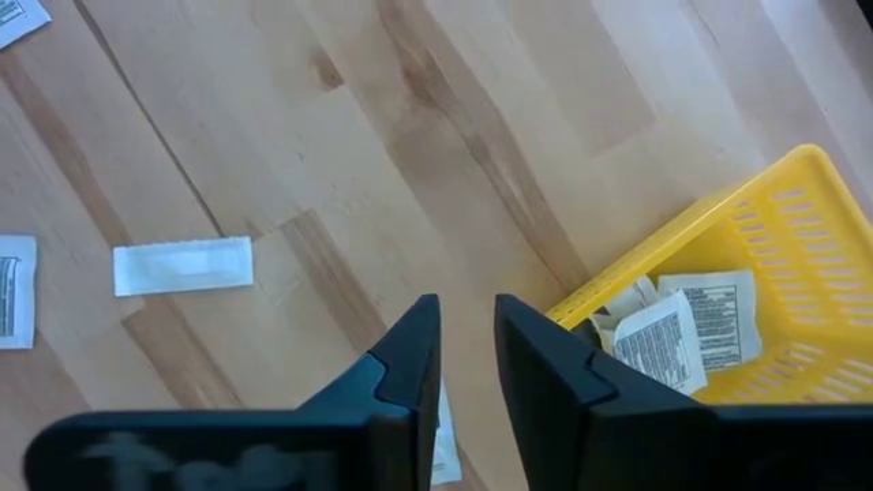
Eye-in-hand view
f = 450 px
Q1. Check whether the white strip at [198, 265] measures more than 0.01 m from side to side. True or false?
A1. True.

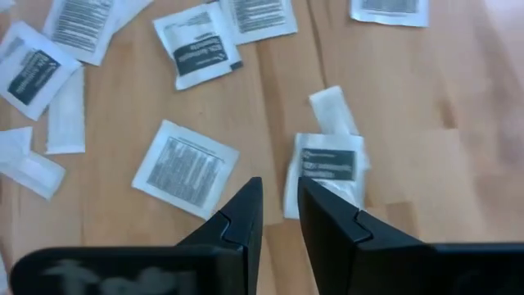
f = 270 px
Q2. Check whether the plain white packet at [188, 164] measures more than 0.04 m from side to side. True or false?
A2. True.

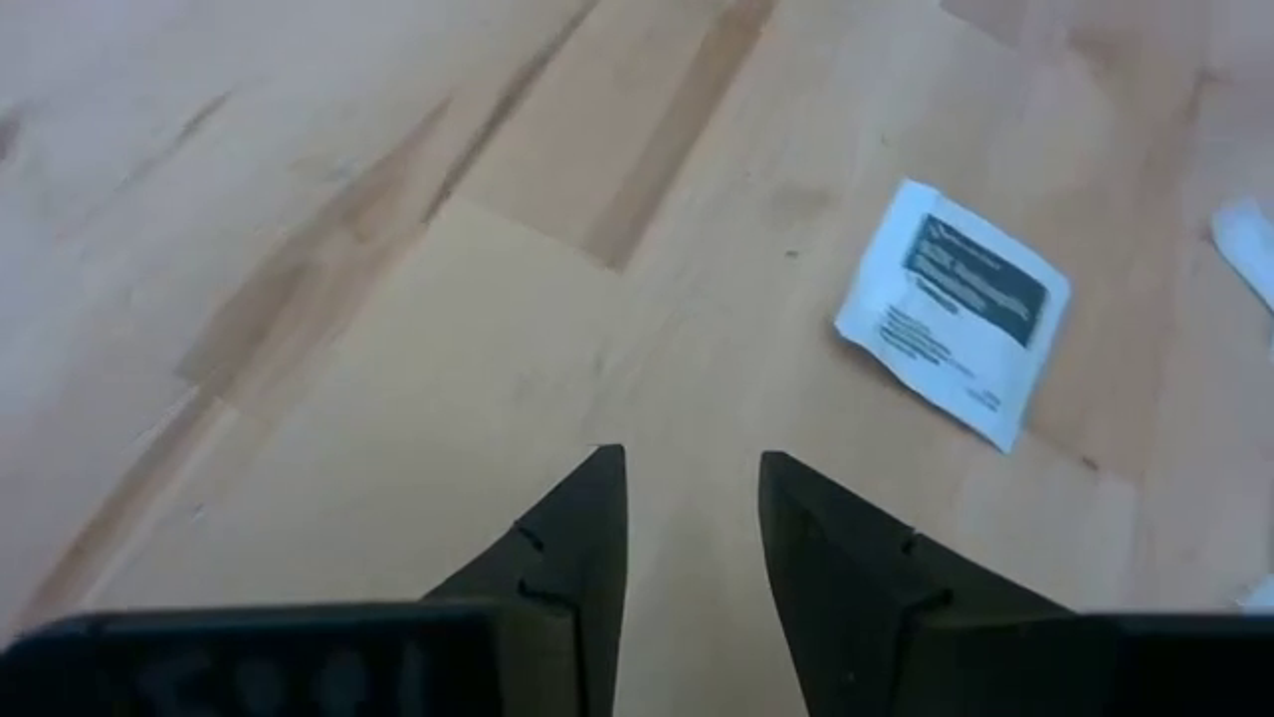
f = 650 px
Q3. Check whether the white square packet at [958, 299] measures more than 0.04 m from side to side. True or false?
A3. True.

